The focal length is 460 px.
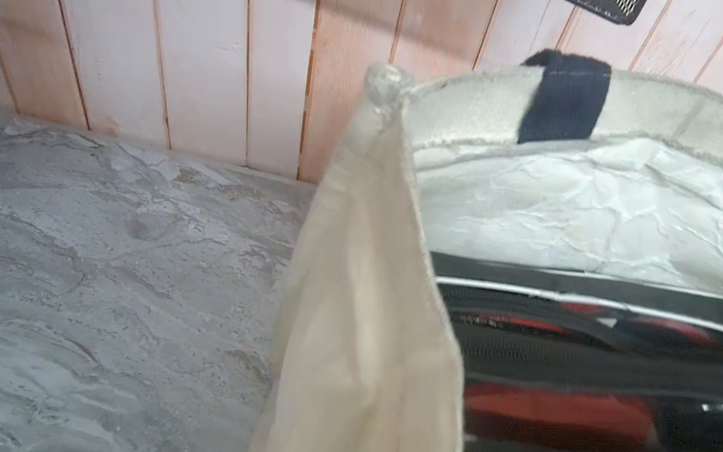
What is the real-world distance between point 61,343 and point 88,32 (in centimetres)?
23.7

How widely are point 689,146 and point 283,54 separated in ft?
1.110

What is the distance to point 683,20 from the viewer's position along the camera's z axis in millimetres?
359

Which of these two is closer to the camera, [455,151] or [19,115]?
[455,151]

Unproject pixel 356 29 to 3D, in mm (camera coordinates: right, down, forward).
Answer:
(1, -150, 409)

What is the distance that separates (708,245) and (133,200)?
423 mm

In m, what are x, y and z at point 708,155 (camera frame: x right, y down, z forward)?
(0.147, -0.029, 0.174)

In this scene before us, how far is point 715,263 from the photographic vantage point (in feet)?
0.679

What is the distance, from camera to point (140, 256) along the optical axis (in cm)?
39.8

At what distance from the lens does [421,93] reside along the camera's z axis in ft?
0.532

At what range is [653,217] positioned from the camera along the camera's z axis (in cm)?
20.2

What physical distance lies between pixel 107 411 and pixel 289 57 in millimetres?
282

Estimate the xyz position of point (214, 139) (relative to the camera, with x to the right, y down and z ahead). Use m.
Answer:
(-0.131, -0.073, 0.490)

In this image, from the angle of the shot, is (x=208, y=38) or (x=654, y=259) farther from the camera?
(x=208, y=38)

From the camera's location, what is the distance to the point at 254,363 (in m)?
0.349

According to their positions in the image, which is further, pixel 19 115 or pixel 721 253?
pixel 19 115

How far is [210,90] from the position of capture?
459mm

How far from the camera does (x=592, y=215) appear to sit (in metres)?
0.208

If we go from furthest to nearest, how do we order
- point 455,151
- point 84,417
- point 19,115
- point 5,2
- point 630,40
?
point 19,115 → point 5,2 → point 630,40 → point 84,417 → point 455,151

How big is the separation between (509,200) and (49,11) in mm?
402

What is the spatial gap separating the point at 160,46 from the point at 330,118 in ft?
0.463

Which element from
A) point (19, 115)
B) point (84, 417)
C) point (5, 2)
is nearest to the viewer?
point (84, 417)

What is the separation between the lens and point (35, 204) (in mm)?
417
